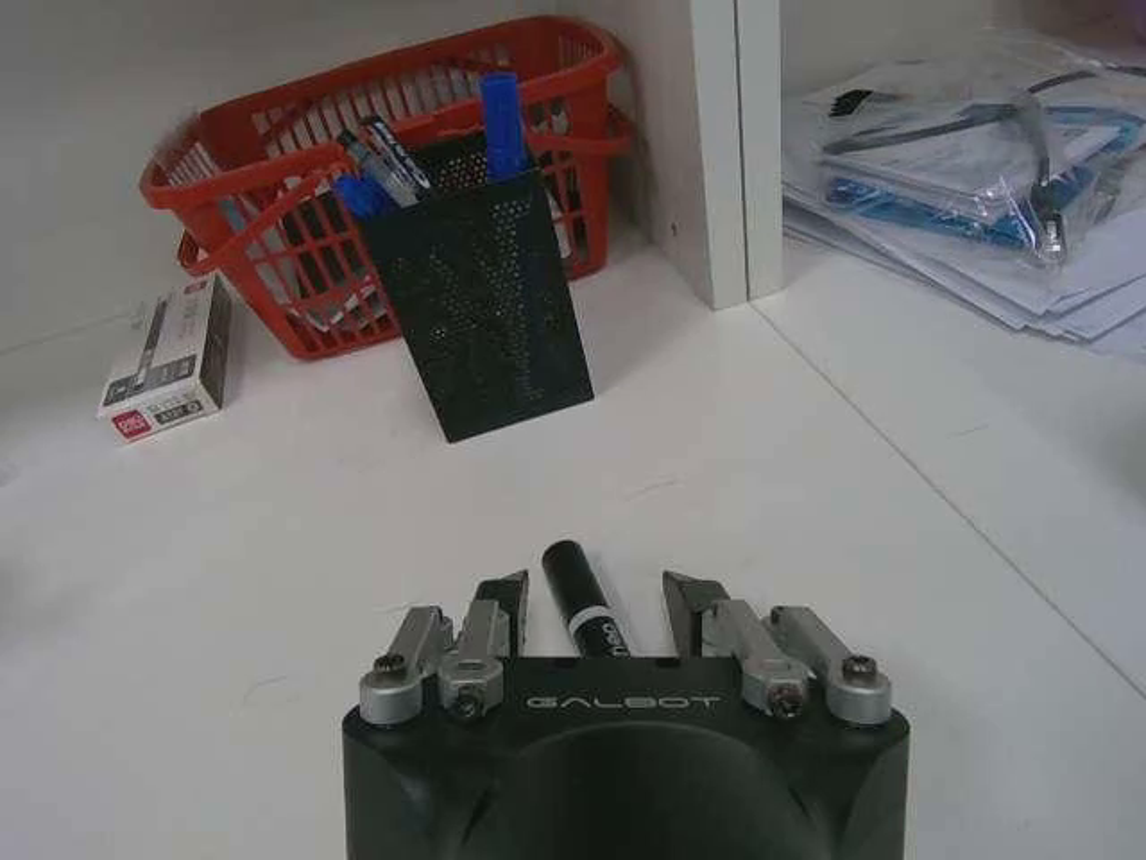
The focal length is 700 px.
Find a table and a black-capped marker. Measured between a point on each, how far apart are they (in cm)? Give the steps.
Table: pixel (860, 536), depth ≈ 23.9 cm
Black-capped marker: pixel (581, 604), depth ≈ 22.2 cm
Gap across the image ≈ 9.8 cm
Depth gap = 23.9 − 22.2 = 1.7 cm
Distance = √(gap across the image² + depth gap²) = √(9.8² + 1.7²) = 9.9 cm
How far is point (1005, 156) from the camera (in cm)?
34.0
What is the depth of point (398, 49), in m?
0.46
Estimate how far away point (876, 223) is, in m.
0.36
